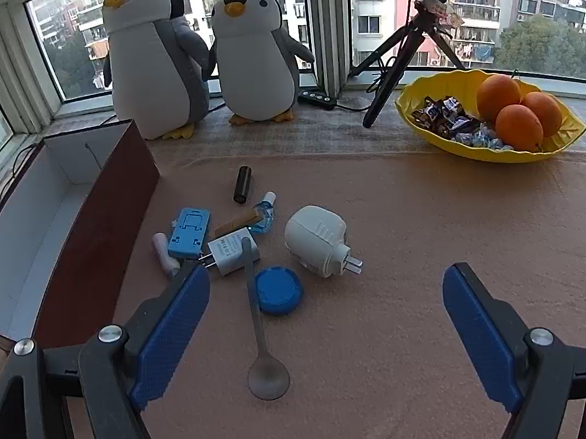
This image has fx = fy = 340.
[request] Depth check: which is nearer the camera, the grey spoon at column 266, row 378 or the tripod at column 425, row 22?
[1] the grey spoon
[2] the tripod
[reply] 1
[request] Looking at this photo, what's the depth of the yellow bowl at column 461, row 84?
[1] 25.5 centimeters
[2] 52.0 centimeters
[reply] 2
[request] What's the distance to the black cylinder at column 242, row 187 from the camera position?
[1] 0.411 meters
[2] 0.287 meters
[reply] 1
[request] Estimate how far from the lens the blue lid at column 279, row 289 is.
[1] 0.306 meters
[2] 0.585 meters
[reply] 1
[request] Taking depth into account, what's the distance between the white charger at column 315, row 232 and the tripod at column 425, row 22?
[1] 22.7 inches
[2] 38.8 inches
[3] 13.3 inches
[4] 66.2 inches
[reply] 3
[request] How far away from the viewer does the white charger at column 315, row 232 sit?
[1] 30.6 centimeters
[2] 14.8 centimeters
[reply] 1
